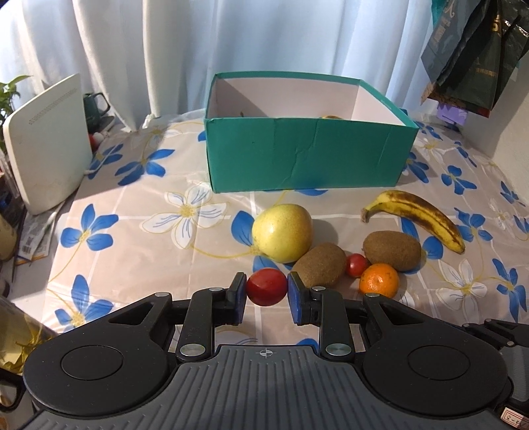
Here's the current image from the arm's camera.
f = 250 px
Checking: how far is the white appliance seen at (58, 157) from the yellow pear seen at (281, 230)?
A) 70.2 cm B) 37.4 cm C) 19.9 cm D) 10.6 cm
B) 37.4 cm
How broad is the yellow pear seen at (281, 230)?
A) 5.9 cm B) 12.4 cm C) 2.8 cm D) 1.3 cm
A) 5.9 cm
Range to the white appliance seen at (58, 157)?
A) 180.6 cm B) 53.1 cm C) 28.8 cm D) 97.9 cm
C) 28.8 cm
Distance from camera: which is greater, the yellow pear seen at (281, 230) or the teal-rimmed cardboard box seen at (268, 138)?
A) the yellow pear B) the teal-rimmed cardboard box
B) the teal-rimmed cardboard box
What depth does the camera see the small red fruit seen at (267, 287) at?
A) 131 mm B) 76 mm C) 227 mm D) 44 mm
A) 131 mm
